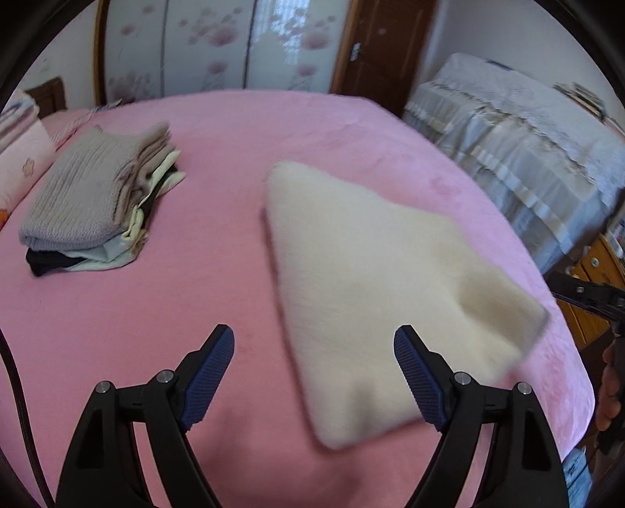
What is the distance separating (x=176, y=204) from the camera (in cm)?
34.7

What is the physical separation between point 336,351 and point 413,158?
0.65 meters

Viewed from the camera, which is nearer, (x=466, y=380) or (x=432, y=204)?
(x=466, y=380)

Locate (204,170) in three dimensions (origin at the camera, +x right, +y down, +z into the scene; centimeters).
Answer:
(-21.7, -19.3, 42.6)

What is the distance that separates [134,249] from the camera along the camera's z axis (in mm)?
269

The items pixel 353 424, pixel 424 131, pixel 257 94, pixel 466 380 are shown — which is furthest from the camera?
pixel 424 131

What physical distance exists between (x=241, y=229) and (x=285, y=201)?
0.09 meters

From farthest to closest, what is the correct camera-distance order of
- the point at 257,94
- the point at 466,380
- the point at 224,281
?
1. the point at 257,94
2. the point at 224,281
3. the point at 466,380

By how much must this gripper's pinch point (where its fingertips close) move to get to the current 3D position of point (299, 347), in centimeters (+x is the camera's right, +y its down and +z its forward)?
(-1.0, 3.4, 6.3)

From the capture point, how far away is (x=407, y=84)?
6.818ft

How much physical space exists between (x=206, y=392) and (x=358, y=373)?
121mm

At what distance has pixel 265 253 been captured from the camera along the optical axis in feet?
1.00

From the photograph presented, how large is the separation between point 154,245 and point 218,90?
1882mm

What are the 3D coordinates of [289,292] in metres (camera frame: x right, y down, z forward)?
(-0.020, 0.025, 0.221)

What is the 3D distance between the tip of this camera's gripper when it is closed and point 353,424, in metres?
0.09

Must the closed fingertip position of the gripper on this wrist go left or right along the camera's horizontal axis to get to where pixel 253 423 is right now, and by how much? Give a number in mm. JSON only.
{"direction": "left", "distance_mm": 51}

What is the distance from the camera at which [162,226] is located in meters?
0.31

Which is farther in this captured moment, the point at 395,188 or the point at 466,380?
the point at 395,188

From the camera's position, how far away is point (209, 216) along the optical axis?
13.33 inches

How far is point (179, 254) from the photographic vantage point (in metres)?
0.28

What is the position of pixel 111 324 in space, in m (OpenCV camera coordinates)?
(-0.234, 0.070, 0.204)

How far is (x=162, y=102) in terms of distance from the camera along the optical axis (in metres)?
0.84

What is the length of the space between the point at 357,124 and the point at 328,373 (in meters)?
0.87

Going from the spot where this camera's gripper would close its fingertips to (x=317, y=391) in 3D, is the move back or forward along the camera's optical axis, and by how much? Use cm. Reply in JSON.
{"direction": "forward", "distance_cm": 3.5}

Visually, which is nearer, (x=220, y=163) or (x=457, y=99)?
(x=220, y=163)

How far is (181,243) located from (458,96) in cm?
171.6

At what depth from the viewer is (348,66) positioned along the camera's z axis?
1.89m
